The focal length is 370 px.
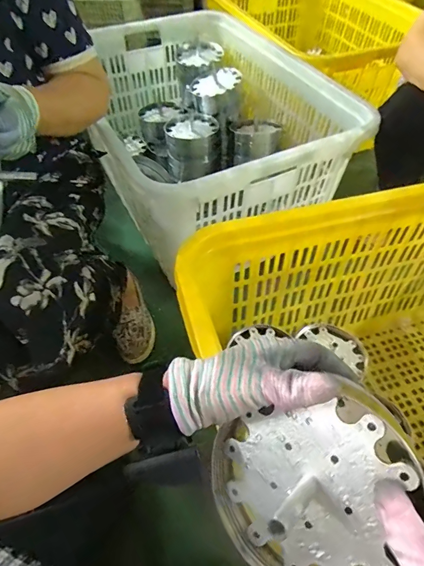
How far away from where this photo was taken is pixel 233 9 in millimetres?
1584

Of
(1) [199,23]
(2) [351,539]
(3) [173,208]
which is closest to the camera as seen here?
(2) [351,539]

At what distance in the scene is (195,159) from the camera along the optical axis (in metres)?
1.132

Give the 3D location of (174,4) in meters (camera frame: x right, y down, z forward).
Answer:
(-0.196, -1.465, 1.952)

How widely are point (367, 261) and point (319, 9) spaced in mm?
1429

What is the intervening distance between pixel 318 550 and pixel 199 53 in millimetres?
1332

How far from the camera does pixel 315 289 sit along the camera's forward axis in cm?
78.8

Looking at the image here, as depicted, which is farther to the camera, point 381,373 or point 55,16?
point 381,373

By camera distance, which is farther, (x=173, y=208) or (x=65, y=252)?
(x=173, y=208)

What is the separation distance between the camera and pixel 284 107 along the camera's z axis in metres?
1.091

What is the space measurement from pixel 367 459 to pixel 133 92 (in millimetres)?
1339

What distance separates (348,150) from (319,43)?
1.161 metres

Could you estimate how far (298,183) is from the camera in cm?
86.5

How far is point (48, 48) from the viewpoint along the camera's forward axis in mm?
632

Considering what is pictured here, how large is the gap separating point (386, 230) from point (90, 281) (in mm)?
548

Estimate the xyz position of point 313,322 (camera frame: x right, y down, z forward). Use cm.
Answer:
(24.0, 9.2, 87.3)

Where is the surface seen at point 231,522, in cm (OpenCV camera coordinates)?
(1.7, 20.6, 32.0)

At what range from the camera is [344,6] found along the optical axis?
60.62 inches

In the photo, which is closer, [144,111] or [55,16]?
[55,16]

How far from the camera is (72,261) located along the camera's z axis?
60.6 centimetres

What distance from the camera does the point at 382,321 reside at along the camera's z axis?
0.951 metres

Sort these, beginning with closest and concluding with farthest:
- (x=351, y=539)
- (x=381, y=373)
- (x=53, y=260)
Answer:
(x=351, y=539) → (x=53, y=260) → (x=381, y=373)

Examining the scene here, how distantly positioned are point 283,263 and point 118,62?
958 mm
